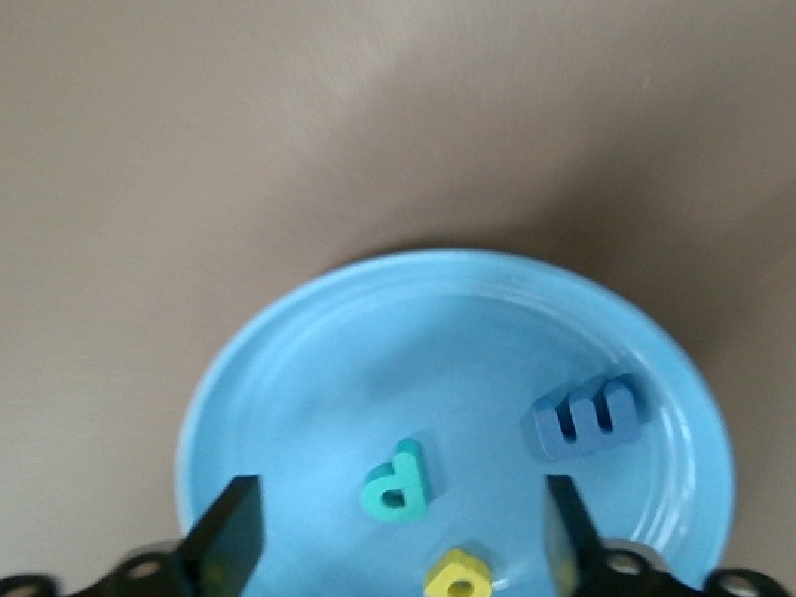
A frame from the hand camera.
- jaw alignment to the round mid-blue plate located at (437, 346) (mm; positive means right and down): [9, -34]
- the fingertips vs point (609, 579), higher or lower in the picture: higher
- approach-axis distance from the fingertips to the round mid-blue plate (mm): 44
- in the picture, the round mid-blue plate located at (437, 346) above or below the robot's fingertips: above
